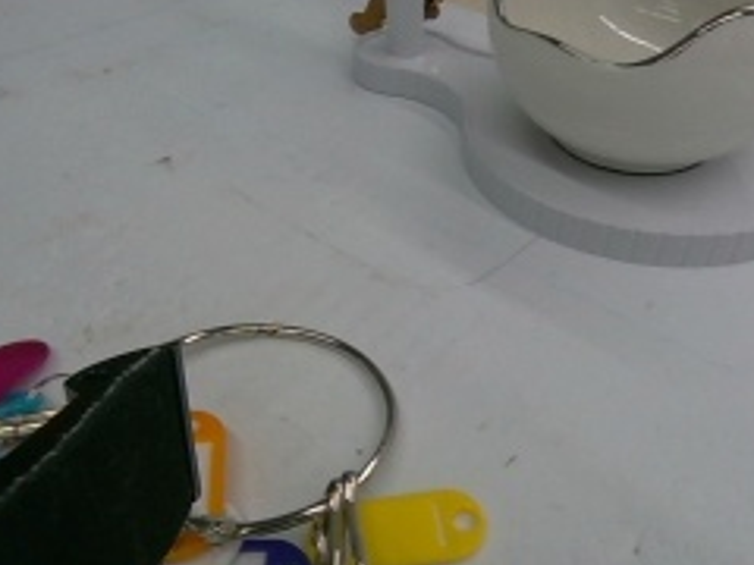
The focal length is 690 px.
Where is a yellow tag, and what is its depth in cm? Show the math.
Position in the image: (422, 528)
Edges: (361, 538), (485, 519)
Span in pixels = sqrt((485 - 361)^2 + (538 - 519)^2) = 125 px
True span ≈ 3.4 cm
Distance from the camera = focal length * true span / span in pixels = 690 * 3.4 / 125 = 18.8 cm
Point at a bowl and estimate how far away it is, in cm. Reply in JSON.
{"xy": [658, 58], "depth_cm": 22.5}
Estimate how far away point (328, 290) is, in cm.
25.3
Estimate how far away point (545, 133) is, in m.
0.31
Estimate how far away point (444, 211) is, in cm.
28.9
